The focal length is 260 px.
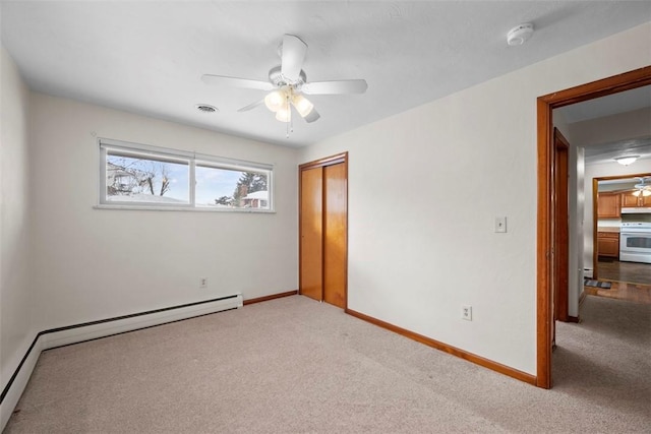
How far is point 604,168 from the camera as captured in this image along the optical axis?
191 inches

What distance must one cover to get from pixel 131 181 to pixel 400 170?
2.96 m

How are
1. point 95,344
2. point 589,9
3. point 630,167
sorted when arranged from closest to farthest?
point 589,9, point 95,344, point 630,167

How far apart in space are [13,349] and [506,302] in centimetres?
360

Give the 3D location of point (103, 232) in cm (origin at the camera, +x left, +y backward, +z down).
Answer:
(228, -269, 16)

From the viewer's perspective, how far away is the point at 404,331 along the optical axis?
272 cm

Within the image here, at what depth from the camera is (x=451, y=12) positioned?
1.43 m

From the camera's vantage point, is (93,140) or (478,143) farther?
(93,140)

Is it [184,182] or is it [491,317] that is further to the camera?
[184,182]

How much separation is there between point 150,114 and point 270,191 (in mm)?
1739

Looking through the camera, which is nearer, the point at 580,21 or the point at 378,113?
the point at 580,21

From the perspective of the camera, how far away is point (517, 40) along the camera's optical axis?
5.17 feet

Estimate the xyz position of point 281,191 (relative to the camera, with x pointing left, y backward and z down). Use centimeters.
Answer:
(69, -410, -40)

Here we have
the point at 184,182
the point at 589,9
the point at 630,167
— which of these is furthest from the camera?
the point at 630,167

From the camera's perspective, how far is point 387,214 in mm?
2934

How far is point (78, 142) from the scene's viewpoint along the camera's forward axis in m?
2.58

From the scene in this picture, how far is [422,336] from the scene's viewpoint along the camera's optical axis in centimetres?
256

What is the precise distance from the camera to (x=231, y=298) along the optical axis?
352cm

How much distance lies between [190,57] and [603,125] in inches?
166

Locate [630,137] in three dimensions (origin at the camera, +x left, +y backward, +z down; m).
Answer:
(-3.27, -2.82, -0.85)

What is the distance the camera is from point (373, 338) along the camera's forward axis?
2652 mm

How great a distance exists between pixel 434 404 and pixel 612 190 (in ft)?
30.6

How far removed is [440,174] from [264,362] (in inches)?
89.9
